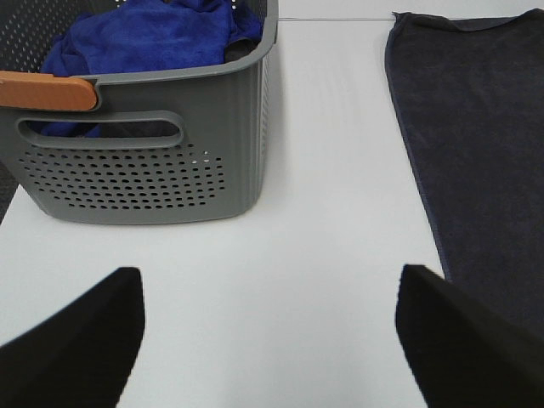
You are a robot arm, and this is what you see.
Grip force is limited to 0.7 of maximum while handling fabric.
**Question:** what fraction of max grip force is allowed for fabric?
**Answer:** Grip force is limited to 0.7 of maximum.

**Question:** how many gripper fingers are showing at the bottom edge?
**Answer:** Two gripper fingers are showing.

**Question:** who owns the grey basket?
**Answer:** can't tell from a photo

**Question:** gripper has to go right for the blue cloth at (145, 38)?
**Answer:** no

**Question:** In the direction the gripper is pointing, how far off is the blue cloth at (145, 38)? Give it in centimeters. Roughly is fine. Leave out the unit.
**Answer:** 39

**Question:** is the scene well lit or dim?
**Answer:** well lit

